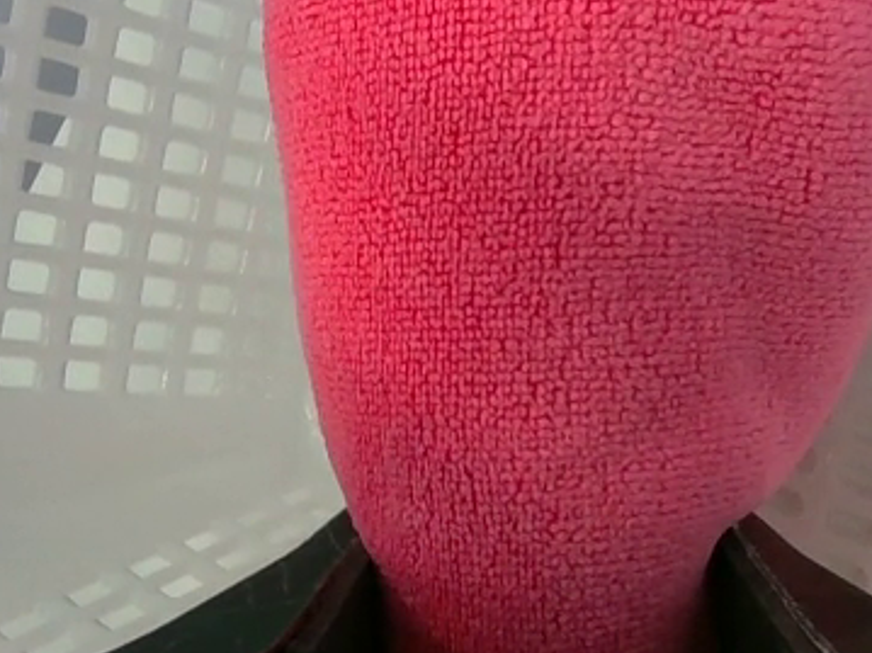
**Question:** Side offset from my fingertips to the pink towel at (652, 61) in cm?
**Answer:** right 1.0 centimetres

